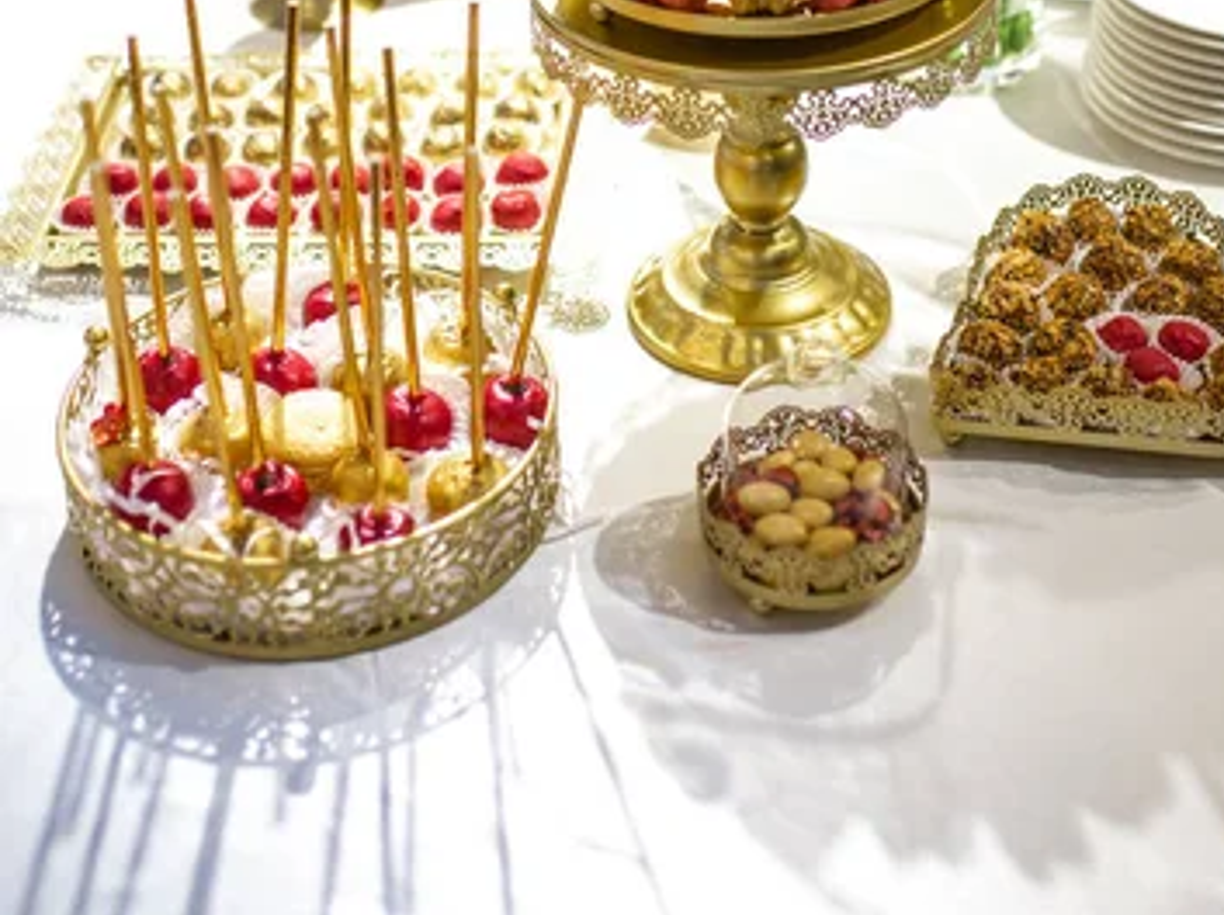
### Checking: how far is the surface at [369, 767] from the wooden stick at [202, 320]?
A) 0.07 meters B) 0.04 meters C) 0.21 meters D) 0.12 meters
C)

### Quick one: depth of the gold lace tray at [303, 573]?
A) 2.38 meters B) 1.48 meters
B)

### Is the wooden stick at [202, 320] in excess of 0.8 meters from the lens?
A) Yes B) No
A)

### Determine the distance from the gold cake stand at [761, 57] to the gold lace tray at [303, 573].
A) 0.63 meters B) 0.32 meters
B)

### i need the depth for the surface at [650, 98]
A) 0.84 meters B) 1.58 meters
B)

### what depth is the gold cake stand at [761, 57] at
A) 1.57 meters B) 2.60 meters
A)

